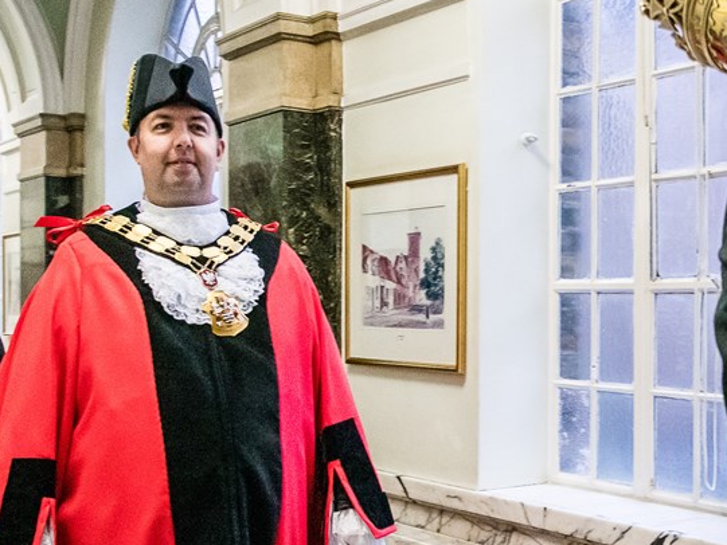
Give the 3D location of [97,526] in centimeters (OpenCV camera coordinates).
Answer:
(-61, 59, 273)

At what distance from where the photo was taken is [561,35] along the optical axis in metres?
4.05

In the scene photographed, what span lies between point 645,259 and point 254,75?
201 centimetres

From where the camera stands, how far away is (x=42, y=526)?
106 inches

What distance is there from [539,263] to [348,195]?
0.95m

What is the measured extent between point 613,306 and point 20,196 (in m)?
5.33

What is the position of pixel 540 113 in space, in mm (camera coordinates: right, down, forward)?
(638, -573, 4047)

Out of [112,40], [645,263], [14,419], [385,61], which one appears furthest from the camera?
[112,40]

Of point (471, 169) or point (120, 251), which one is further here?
point (471, 169)

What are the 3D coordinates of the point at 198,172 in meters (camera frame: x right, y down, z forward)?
(-0.43, -0.26, 3.07)

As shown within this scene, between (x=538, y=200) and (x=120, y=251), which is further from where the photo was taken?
(x=538, y=200)

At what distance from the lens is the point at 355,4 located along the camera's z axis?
4.55 meters

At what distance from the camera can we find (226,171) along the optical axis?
5331mm

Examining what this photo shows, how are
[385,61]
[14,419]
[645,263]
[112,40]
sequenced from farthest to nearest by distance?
[112,40] → [385,61] → [645,263] → [14,419]

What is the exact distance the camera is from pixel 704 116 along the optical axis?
11.3ft

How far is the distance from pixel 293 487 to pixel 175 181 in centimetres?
85

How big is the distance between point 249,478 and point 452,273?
1.41 metres

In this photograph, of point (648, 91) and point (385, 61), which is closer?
point (648, 91)

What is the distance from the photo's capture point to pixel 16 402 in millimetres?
2794

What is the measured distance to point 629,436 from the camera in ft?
12.3

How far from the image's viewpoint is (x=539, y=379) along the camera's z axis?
160 inches

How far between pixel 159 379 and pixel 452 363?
143 centimetres

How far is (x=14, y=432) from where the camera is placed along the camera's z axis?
2751 millimetres
